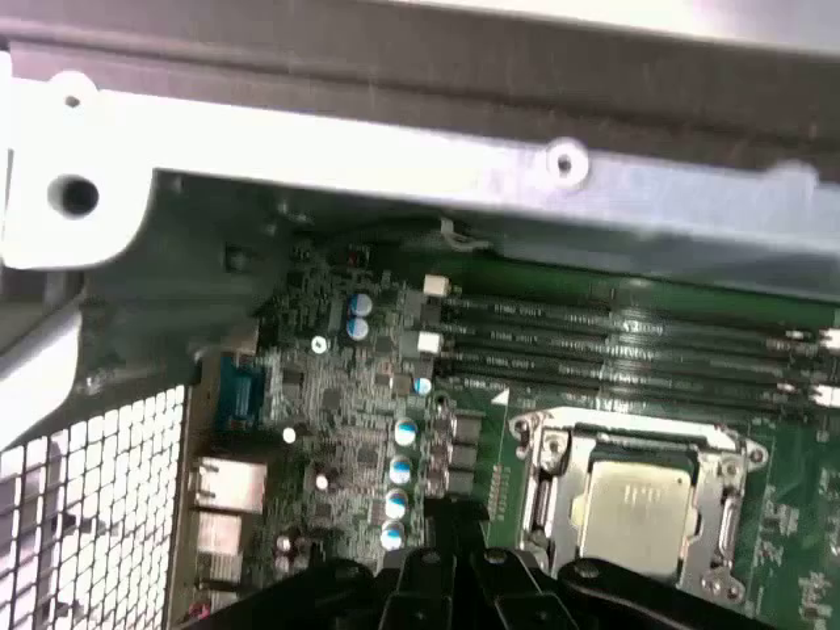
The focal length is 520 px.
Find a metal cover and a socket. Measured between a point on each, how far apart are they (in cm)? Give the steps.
Metal cover: pixel (557, 494), depth ≈ 20.3 cm
Socket: pixel (639, 507), depth ≈ 20.1 cm
Difference across the image ≈ 3.3 cm
Depth difference = 20.3 − 20.1 = 0.2 cm
Total distance = √(difference across the image² + depth difference²) = √(3.3² + 0.2²) = 3.3 cm
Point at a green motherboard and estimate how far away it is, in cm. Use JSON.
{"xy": [343, 393], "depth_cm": 20.6}
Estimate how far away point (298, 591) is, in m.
0.099
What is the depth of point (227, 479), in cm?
19.6
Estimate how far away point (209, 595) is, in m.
0.211
